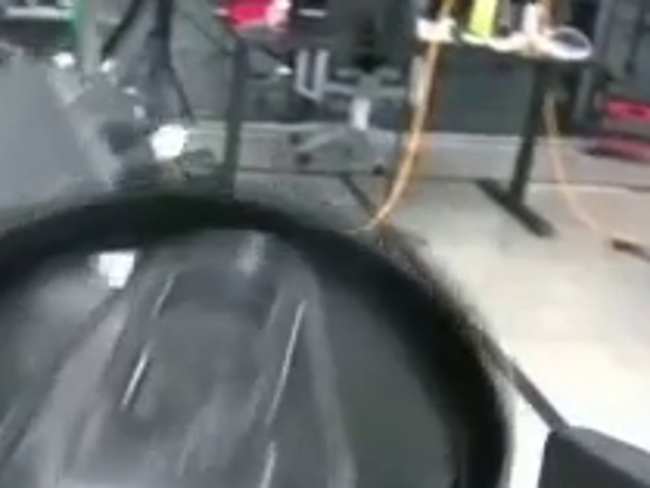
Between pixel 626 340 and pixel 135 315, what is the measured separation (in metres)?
3.741

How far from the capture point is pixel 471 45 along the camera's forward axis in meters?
4.589

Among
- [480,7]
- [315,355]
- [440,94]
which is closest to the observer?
[315,355]

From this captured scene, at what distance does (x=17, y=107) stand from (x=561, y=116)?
551.1 cm

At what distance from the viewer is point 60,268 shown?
0.381ft

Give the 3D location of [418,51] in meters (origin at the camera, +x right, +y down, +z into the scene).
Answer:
(0.369, -0.811, 4.509)

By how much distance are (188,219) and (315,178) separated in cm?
480.8

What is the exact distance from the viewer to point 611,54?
545.5 cm

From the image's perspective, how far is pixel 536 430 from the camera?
296.8 cm

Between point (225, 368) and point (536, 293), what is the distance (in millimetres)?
3966

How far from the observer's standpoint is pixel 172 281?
0.375 feet

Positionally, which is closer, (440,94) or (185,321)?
(185,321)

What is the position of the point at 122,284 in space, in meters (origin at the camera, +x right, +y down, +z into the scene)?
(-0.023, 0.005, 0.114)

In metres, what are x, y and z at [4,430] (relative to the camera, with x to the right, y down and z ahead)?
(-0.033, 0.019, 0.100)

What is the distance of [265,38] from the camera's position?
435.8 centimetres

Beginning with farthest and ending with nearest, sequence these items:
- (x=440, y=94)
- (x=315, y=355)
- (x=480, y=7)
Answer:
1. (x=440, y=94)
2. (x=480, y=7)
3. (x=315, y=355)

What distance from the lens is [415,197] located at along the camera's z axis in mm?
4900

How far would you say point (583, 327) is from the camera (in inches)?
147.04

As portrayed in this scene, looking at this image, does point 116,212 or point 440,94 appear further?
point 440,94

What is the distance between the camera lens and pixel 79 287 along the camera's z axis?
0.374 ft

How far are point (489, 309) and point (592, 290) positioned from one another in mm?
523

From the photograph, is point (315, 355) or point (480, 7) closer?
point (315, 355)

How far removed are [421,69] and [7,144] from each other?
4.568 metres
